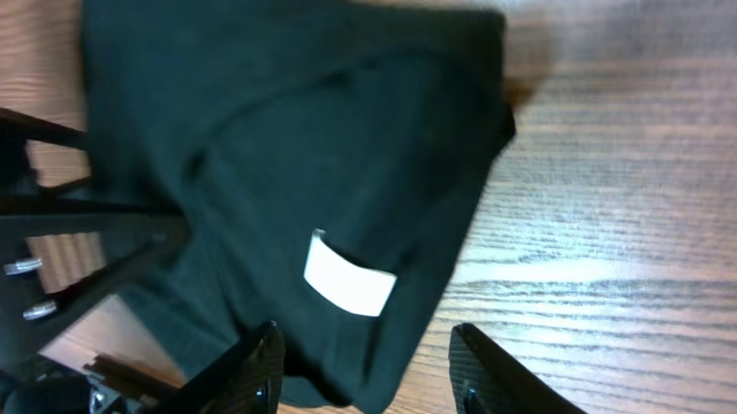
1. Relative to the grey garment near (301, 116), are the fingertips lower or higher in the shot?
lower
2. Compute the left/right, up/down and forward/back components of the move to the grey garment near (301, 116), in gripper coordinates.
3.0 centimetres left, then 3.7 centimetres up, then 10.1 centimetres forward
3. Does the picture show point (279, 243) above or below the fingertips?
above
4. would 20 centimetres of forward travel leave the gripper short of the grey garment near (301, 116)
no
